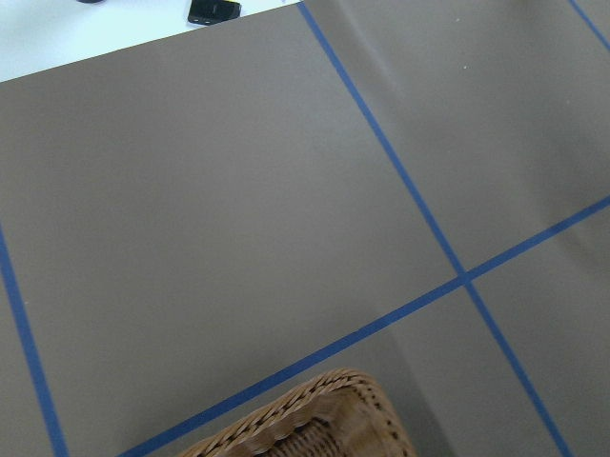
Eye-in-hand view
point (477, 109) depth from viewpoint:
53.4cm
3D dist point (57, 71) to point (296, 368):
41.1cm
point (64, 282) z-depth:
41.4cm
farther object (point (474, 403) | point (57, 71)):
point (57, 71)
depth to point (296, 368):
41.1cm
point (272, 430) depth (from camera):
34.1cm
